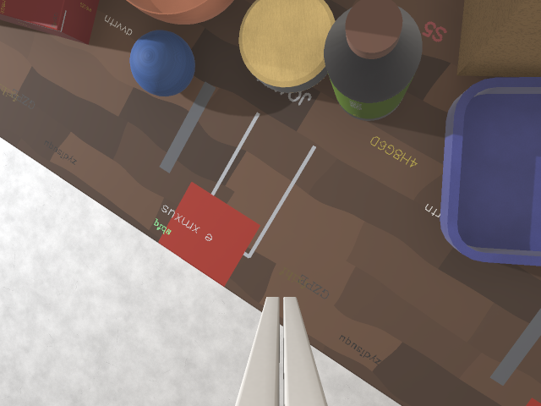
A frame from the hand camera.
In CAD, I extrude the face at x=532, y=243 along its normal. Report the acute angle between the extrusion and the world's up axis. About 0 deg
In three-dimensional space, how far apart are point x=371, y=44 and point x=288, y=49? About 6 inches
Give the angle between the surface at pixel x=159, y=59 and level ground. About 21 deg
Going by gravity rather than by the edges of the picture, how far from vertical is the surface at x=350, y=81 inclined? About 29 deg
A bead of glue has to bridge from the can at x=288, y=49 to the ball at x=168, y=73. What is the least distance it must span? About 2 inches
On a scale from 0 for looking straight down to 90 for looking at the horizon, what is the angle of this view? About 12 deg
